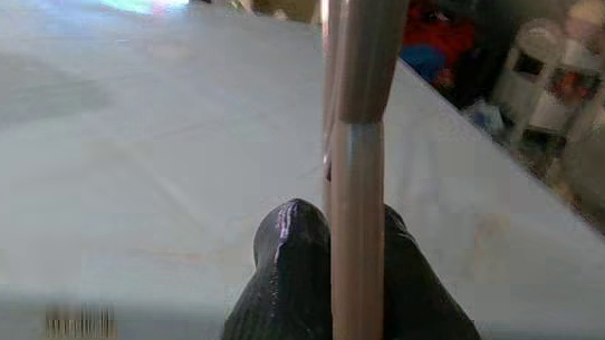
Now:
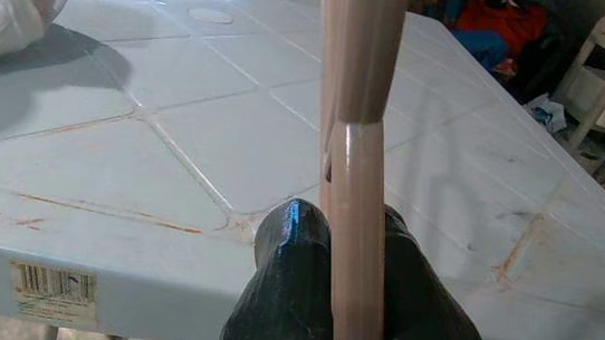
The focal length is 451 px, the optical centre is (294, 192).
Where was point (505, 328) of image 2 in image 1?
hidden
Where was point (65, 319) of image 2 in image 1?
out of view
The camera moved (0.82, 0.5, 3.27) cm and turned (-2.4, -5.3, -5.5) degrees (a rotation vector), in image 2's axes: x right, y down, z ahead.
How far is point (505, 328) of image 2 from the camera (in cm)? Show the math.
In image 1: hidden, so can't triangulate
Depth by eye ≈ 21.3 cm
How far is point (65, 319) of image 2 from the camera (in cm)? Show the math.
In image 1: out of view, so can't triangulate
Depth by eye ≈ 18.9 cm
